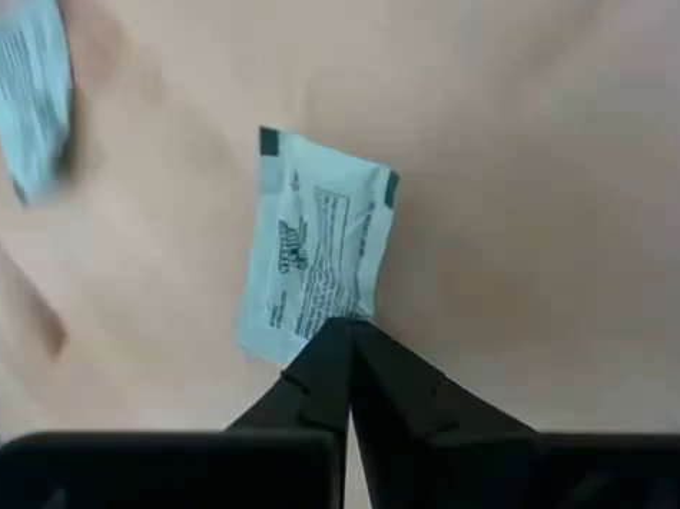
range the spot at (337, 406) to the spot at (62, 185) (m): 0.076
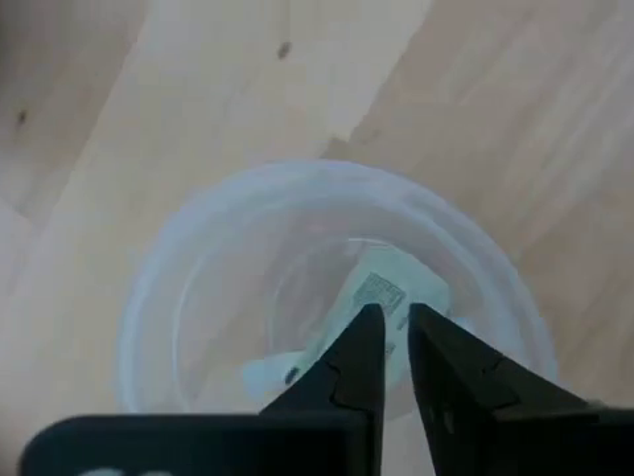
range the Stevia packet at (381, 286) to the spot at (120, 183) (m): 0.109
